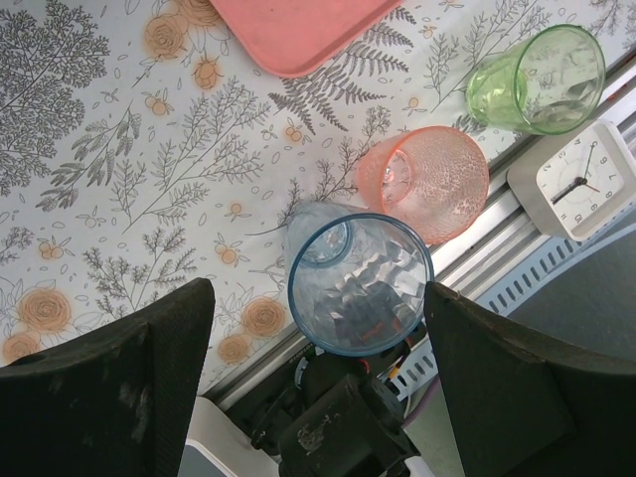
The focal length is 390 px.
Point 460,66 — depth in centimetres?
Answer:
33.5 cm
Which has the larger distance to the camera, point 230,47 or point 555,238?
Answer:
point 555,238
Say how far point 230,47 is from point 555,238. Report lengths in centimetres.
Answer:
35.4 cm
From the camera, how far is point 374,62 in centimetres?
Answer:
32.2 cm
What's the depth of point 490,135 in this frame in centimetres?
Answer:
35.4 cm
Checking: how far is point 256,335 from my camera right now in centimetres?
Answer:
35.9 cm
